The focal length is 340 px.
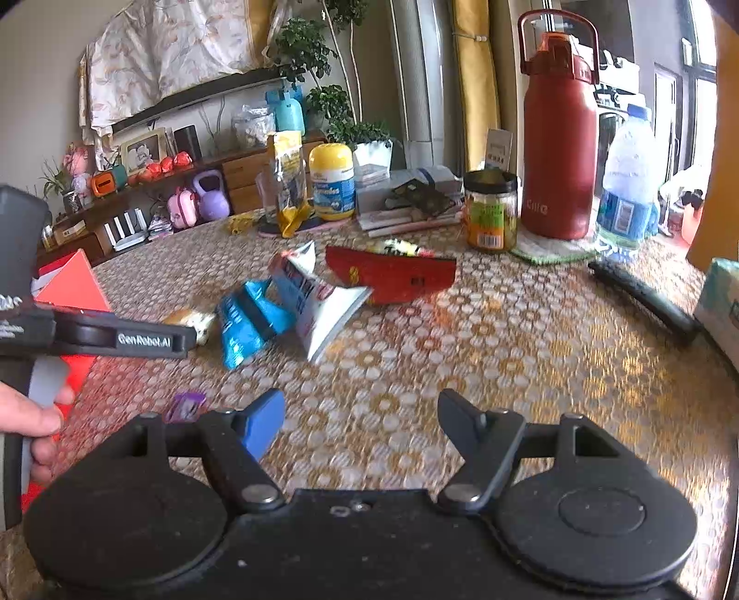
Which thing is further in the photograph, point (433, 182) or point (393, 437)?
point (433, 182)

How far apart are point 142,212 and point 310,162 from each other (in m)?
1.642

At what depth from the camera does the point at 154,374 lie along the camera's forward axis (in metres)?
0.268

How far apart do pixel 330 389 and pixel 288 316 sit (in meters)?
0.076

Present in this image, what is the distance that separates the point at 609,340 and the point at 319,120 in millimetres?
1668

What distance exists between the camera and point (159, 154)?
152.1cm

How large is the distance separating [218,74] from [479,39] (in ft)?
3.974

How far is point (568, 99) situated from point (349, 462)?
0.409 meters

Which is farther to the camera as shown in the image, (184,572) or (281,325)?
(281,325)

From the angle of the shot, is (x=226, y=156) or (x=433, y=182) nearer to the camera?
(x=433, y=182)

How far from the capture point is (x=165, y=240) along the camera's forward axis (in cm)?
55.8

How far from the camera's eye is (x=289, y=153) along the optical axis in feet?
1.404

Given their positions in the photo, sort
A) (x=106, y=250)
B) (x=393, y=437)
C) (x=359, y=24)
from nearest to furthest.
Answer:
(x=393, y=437)
(x=359, y=24)
(x=106, y=250)

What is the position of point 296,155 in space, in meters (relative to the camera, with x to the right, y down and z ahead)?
(-0.095, -0.225, 0.442)

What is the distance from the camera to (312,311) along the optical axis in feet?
0.857

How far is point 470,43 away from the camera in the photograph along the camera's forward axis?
41.33 inches

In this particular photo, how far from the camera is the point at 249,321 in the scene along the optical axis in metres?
0.268

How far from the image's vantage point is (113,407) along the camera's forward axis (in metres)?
0.237

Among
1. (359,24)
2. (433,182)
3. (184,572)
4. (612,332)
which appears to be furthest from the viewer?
(359,24)

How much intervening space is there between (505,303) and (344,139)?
1.407m

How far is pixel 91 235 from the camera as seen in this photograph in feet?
4.628

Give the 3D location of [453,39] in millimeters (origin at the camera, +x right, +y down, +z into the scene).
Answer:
(381, -1180, 1091)

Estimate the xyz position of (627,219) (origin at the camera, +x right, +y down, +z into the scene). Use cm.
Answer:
(28.9, -10.4, 28.6)
